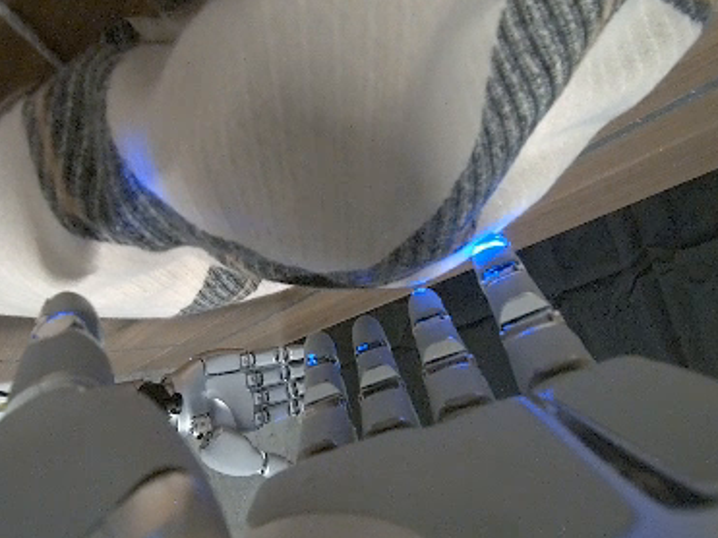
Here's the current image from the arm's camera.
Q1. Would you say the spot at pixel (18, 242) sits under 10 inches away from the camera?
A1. Yes.

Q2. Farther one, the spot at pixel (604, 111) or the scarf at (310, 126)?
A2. The spot at pixel (604, 111).

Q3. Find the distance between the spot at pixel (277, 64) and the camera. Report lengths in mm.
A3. 99 millimetres.

